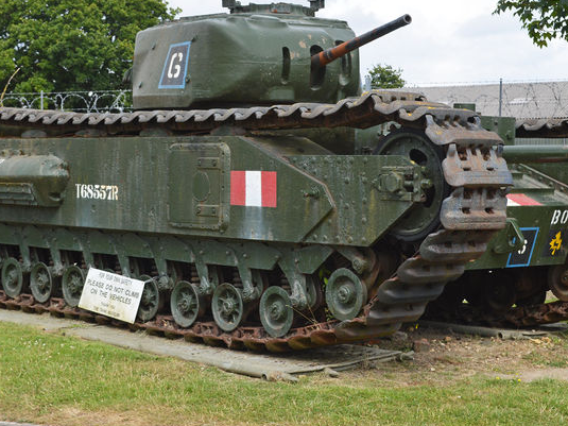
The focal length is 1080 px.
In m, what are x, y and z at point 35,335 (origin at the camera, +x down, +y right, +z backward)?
(1.28, -2.60, -11.38)

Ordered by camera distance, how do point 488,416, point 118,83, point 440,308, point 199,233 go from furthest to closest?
point 118,83 > point 440,308 > point 199,233 > point 488,416

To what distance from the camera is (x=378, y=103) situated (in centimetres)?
933

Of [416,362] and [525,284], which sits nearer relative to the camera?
[416,362]

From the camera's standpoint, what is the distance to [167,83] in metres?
12.6

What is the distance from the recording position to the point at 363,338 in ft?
32.5

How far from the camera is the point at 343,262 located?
10264 mm

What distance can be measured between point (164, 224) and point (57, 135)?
2.91m

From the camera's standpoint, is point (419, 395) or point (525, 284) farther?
point (525, 284)

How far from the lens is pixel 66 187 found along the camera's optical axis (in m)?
13.1

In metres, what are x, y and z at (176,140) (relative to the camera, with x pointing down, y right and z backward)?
(-0.77, -1.14, -11.50)

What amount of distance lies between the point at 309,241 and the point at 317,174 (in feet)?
2.07

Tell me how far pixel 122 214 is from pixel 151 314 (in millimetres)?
1188

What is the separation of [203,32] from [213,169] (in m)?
1.94

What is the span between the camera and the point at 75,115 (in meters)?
13.1

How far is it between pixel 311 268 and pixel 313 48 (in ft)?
10.4

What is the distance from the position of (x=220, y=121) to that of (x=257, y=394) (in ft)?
11.0

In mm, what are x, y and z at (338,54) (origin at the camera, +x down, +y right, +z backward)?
(-1761, 602, -11944)

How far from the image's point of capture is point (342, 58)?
12.7 meters

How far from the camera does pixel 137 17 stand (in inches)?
1844

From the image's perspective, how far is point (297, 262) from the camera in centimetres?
1045

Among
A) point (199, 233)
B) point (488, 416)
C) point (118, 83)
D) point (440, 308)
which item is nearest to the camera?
point (488, 416)

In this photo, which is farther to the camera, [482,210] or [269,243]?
[269,243]
